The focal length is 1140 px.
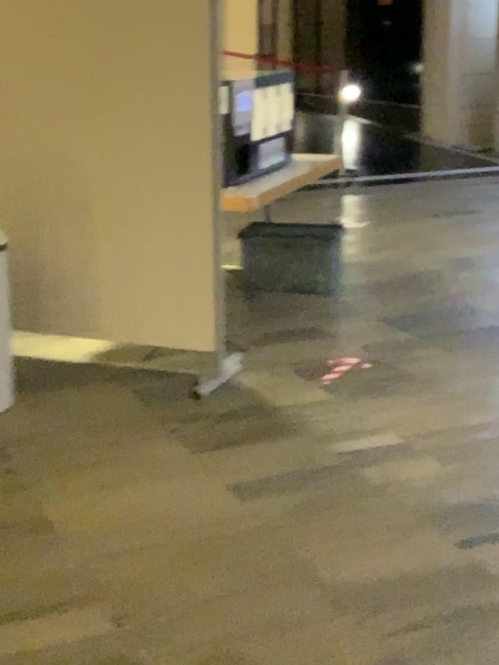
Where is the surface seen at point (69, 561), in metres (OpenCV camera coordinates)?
(-0.53, 0.66, 3.35)

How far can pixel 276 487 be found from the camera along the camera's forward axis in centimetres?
387

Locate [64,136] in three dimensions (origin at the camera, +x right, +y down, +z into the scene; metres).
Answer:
(-0.80, -0.84, 4.80)

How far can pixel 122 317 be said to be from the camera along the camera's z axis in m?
4.89

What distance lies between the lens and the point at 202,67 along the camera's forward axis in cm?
462

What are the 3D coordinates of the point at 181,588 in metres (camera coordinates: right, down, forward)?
(-0.19, 0.70, 3.21)

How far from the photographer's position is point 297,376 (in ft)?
16.4

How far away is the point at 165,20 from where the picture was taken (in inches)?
180

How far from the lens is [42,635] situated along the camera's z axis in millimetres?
2957

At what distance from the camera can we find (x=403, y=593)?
3.18 metres

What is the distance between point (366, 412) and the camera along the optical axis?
4569 mm

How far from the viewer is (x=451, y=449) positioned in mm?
4179
